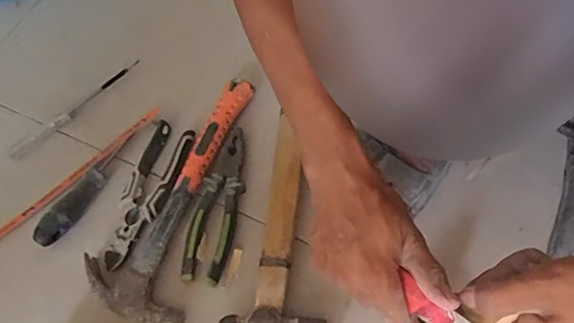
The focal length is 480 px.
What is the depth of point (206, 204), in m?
0.557
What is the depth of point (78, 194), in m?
0.569
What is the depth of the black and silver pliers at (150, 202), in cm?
57.5
